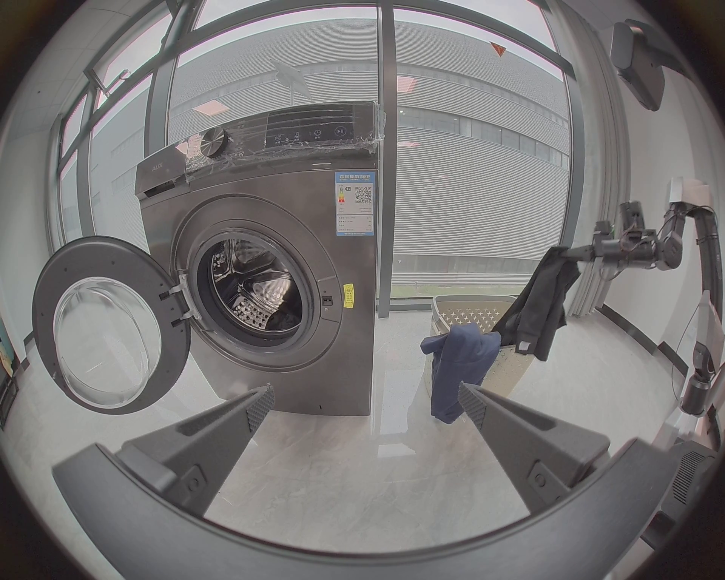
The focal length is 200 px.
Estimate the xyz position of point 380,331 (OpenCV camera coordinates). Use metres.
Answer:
(0.097, 0.227, 1.051)

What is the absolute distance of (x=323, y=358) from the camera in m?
0.47

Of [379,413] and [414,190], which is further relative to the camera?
[414,190]

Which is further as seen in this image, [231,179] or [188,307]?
[188,307]

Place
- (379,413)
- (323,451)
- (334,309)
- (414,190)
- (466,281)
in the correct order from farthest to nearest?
(466,281), (414,190), (379,413), (323,451), (334,309)

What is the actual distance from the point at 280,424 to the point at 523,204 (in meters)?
1.79

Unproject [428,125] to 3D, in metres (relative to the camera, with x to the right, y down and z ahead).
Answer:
(0.360, -0.897, 0.847)

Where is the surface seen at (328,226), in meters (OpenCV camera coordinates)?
(-0.059, -0.111, 0.331)

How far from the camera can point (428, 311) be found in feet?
4.03

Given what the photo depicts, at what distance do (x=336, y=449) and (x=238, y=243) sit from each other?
78.2 centimetres

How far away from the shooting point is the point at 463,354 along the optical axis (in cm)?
43.1

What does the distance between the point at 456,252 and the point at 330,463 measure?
4.111 ft

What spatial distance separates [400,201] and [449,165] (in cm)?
36.6

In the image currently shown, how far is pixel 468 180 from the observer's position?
0.98 meters

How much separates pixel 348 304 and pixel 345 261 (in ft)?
0.30

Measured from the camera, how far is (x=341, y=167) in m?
0.29

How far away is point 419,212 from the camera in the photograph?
1.06m

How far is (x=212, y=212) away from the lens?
32.0 cm

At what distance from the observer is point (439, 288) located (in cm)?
128.3

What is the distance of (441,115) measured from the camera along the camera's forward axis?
81.6 cm

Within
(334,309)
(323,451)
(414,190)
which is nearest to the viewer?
(334,309)

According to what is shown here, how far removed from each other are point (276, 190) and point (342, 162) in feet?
0.40

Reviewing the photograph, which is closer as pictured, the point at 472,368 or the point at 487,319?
the point at 472,368
